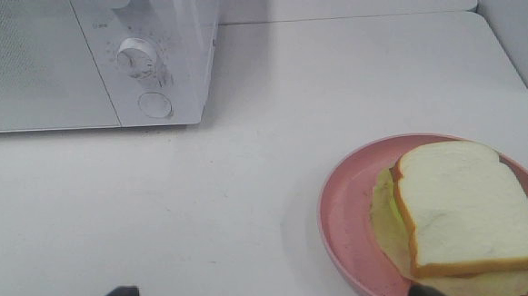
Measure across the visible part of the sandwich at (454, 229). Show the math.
True size ≈ 12.1 cm
Endpoints: (395, 265), (522, 189)
Apparent size = √((522 − 395)² + (265 − 189)²) = 148 px
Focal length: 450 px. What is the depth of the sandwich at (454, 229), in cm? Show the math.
Depth = focal length × true size / apparent size = 450 × 12.1 / 148 = 36.8 cm
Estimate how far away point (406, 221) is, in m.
0.380
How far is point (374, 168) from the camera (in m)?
0.462
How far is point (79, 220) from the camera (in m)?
0.461
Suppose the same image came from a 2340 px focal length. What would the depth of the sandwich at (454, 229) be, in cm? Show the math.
Depth = focal length × true size / apparent size = 2340 × 12.1 / 148 = 191.3 cm
